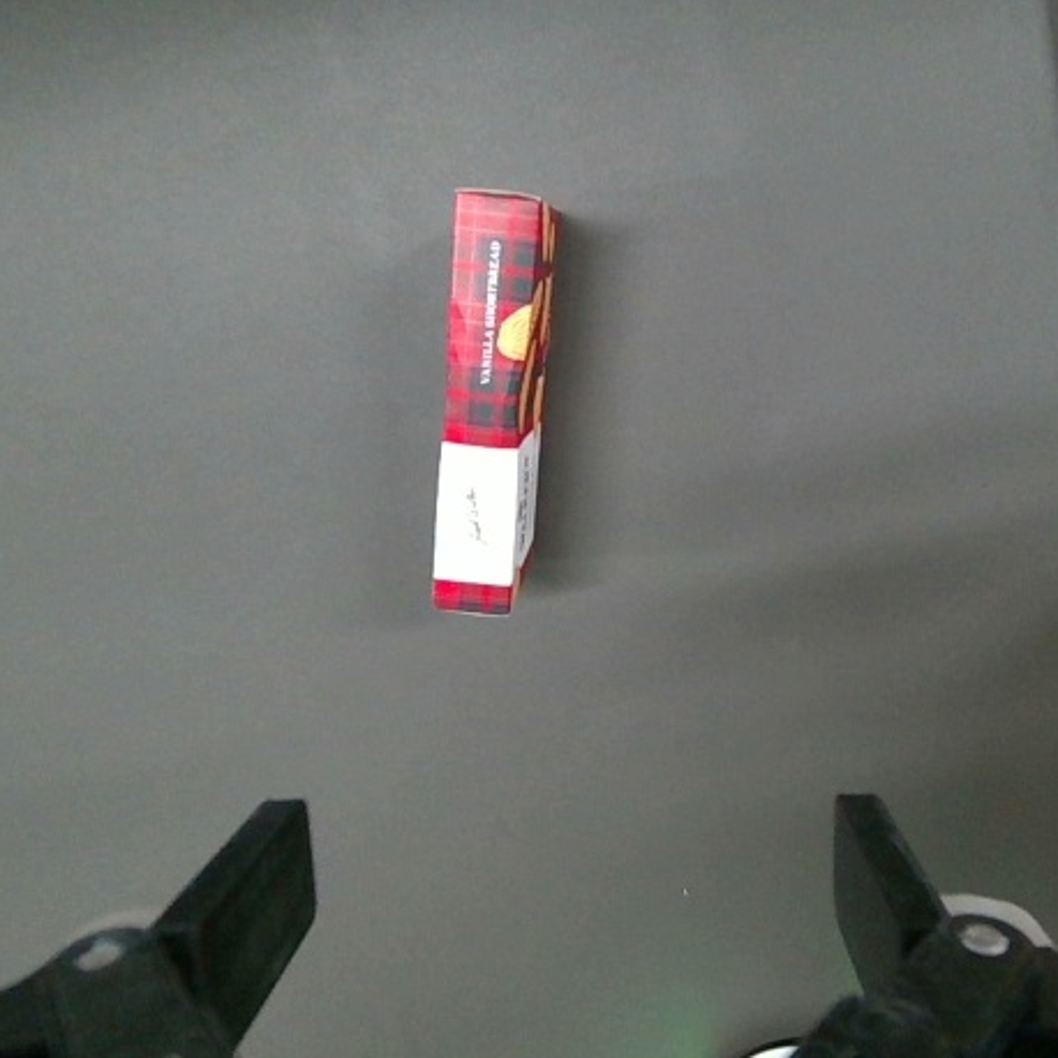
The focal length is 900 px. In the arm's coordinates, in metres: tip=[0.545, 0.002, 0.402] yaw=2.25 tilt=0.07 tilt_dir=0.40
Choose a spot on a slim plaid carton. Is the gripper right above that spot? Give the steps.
Slim plaid carton: pixel (504, 227)
Going straight down, the gripper lands at: (620, 451)
Error right in the image ≈ -0.050 m
Error up in the image ≈ 0.124 m
Image right, in the arm's axes = (cos(yaw), sin(yaw)) = (cos(2.25), sin(2.25)) = (-0.628, 0.778)
Image up, in the arm's axes = (-sin(yaw), cos(yaw)) = (-0.778, -0.628)
Move = error right × image right + error up × image up = -0.050 × (-0.628, 0.778) + 0.124 × (-0.778, -0.628) = (-0.065, -0.117) m
New position = tip + move = (0.545, 0.002) + (-0.065, -0.117) = (0.480, -0.115) m
Length of the move = √((-0.065)² + (-0.117)²) = 0.134 m
Lined up (within 0.02 m)? 0.134 ≥ 0.02, so no
